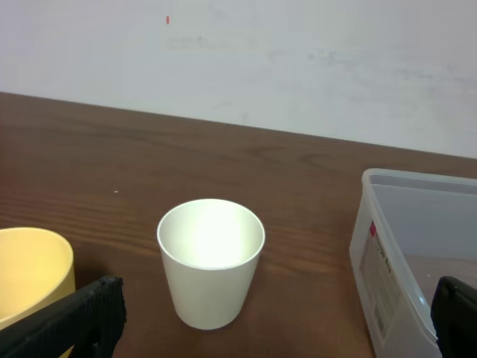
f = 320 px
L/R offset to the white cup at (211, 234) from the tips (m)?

left: 0.053 m

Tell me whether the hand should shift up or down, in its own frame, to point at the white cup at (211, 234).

down

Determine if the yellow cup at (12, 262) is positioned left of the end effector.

yes

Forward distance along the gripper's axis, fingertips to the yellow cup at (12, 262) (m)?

0.100 m

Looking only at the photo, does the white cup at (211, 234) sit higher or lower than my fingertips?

higher

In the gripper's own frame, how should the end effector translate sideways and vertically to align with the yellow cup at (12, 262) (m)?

left: 0.178 m, then down: 0.074 m

